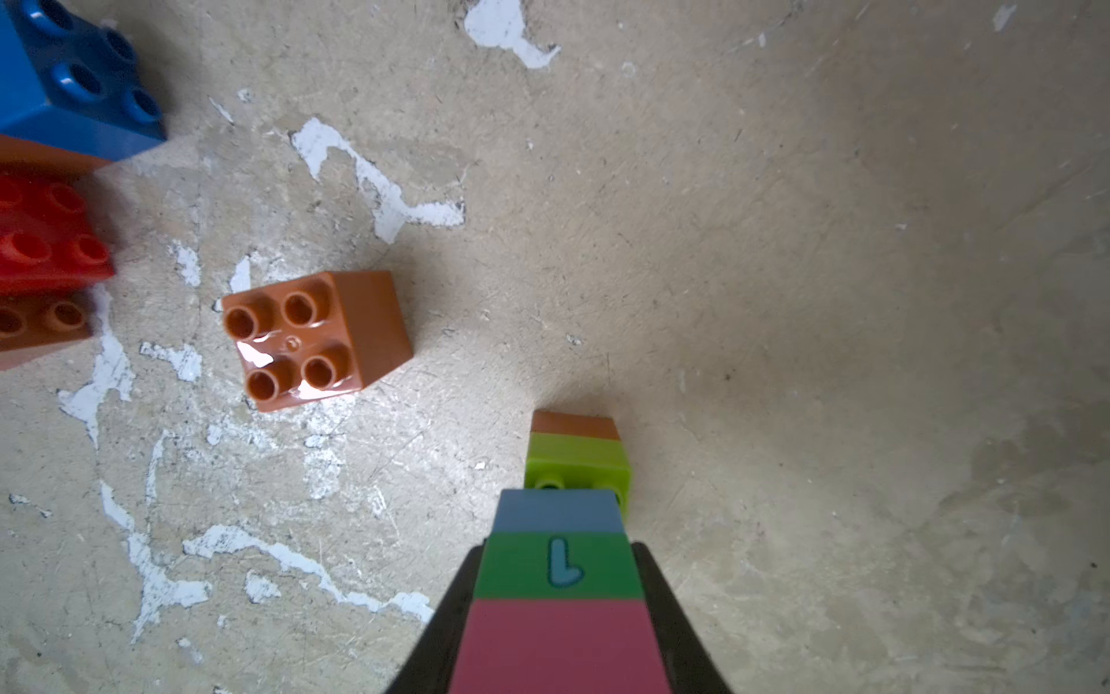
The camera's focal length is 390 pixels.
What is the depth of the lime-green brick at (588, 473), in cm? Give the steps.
Real size ≈ 3.1 cm
Edges: (526, 466), (630, 479)
Size in pixels = √((630 − 526)² + (479 − 466)²) = 105 px
Depth = focal length × real size ÷ size in pixels = 390 × 3.1 ÷ 105 = 11.5 cm
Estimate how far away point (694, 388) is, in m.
0.15
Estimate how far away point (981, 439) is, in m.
0.15
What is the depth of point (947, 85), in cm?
13.1
